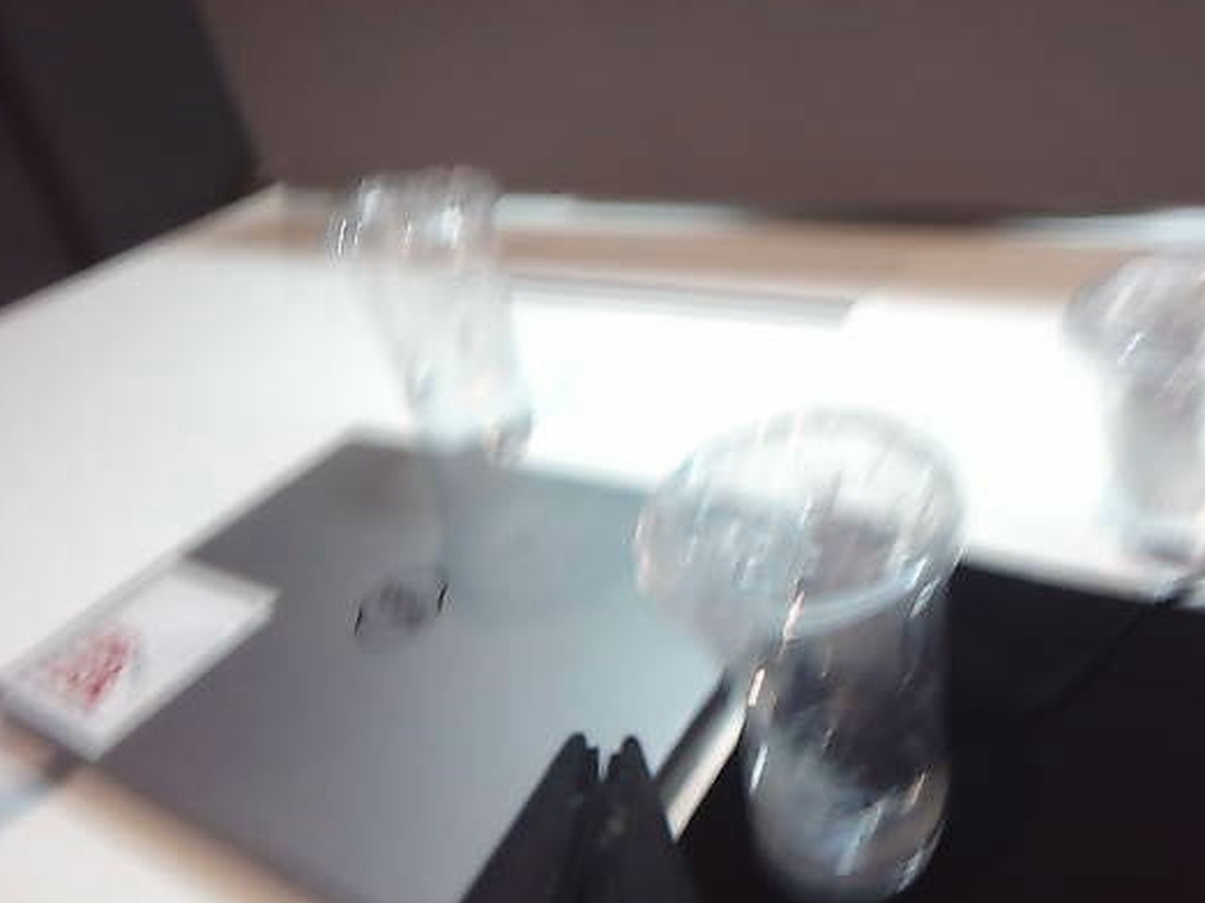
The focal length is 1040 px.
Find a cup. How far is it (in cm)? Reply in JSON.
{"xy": [798, 540], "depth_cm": 28.3}
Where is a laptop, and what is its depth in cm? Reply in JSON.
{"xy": [459, 625], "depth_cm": 45.0}
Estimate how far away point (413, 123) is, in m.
1.00
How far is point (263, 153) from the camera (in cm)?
116.2
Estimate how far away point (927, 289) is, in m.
0.70
